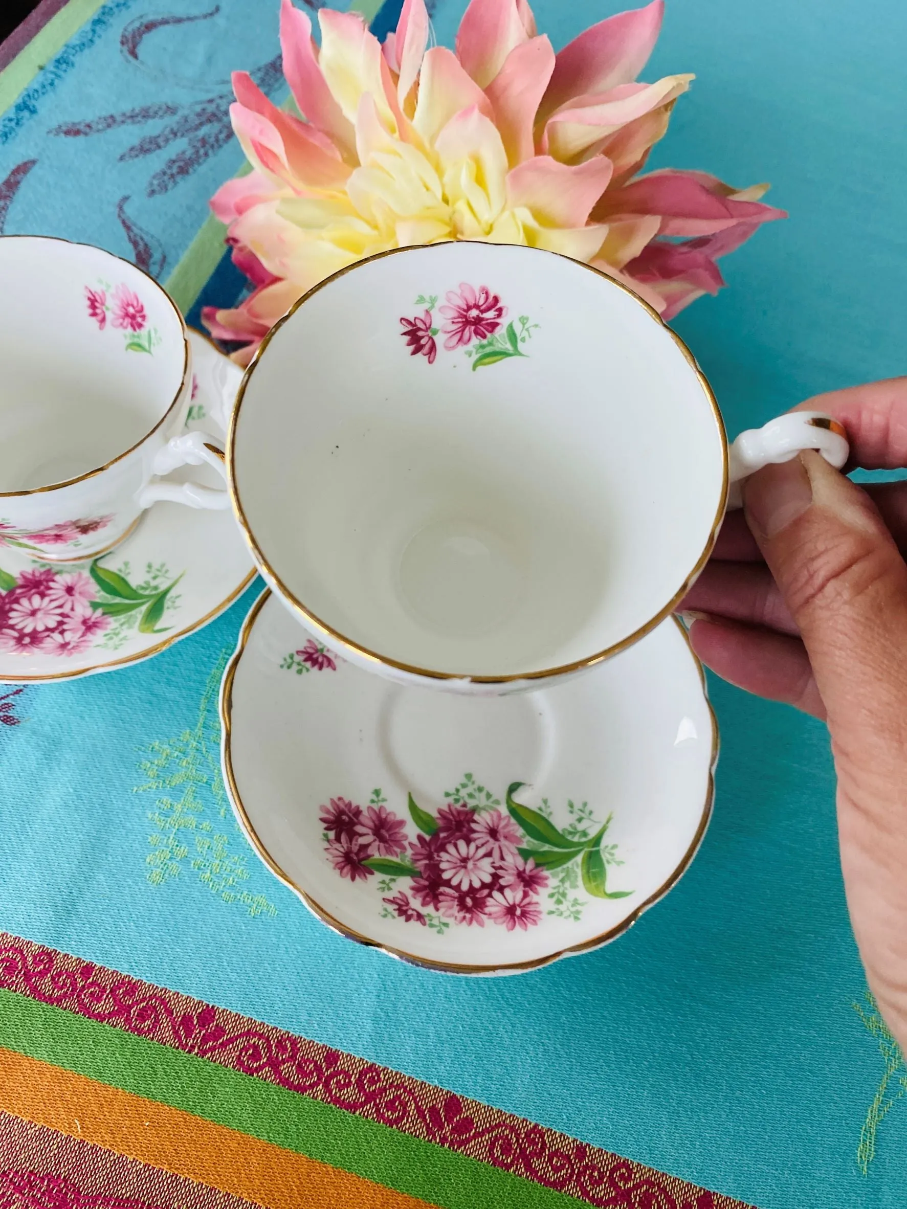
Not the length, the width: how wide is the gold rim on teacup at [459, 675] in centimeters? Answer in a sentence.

I'd put it at 9.3 cm.

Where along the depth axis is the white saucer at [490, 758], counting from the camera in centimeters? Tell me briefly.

Approximately 30.4 cm.

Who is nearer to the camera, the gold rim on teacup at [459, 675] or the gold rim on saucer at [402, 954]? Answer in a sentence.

The gold rim on teacup is closest.

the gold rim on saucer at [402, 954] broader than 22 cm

nope

